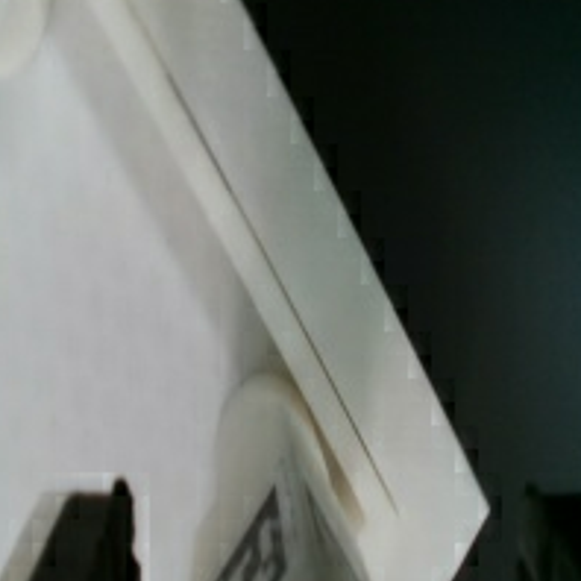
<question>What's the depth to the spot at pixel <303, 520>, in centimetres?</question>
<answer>9 centimetres</answer>
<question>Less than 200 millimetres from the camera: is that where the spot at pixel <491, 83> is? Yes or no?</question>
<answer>yes</answer>
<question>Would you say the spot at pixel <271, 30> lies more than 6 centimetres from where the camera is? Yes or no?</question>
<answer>yes</answer>
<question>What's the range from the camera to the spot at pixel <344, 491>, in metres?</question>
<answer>0.13 metres</answer>
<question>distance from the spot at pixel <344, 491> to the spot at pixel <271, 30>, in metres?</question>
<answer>0.08 metres</answer>
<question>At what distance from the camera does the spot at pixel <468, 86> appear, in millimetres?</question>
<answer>153 millimetres</answer>
